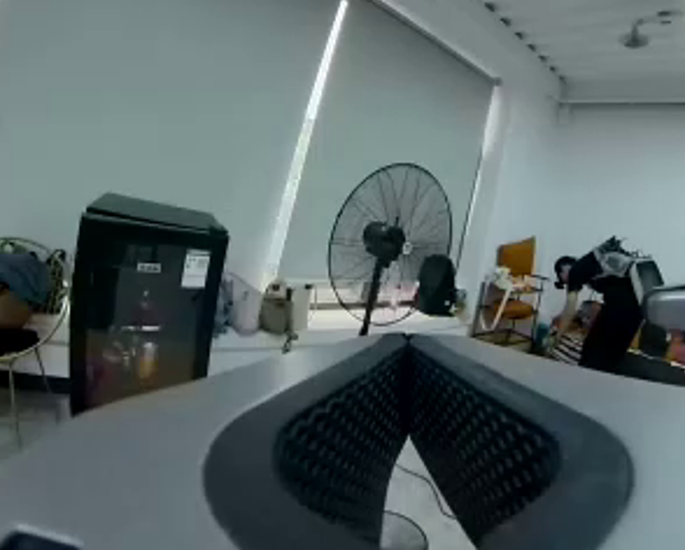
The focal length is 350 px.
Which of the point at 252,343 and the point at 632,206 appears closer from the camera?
the point at 252,343

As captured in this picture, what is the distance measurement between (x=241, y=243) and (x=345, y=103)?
106.1 centimetres

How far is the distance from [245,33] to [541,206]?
3.226 m

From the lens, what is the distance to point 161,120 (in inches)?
61.27

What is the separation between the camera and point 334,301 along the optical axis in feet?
8.388

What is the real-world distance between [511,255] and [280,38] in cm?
266.9

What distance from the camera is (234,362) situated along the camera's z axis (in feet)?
6.514

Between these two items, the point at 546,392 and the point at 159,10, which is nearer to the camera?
the point at 546,392

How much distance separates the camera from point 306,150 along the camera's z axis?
2006 mm

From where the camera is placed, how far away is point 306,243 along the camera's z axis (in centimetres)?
223.1

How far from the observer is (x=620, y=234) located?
8.932 feet

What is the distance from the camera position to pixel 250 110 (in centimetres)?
176.3

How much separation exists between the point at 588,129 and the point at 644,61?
0.964m

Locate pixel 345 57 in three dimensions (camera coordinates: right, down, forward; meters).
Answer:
(-0.020, -1.334, 1.907)

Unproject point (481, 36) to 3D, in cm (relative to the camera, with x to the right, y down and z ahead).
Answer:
(103.1, -178.7, 210.2)

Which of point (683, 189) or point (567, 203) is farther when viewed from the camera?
point (567, 203)

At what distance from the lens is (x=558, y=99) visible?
2.949 metres

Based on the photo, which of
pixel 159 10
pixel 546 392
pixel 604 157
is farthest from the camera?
pixel 604 157

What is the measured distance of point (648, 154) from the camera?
2424 millimetres

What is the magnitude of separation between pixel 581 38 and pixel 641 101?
40.90 inches

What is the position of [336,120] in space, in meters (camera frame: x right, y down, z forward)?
(-0.059, -0.942, 2.035)

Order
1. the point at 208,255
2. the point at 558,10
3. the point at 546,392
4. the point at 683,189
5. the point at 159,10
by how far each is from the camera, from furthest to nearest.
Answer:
the point at 683,189 → the point at 558,10 → the point at 159,10 → the point at 208,255 → the point at 546,392

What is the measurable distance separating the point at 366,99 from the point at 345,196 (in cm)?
66.7
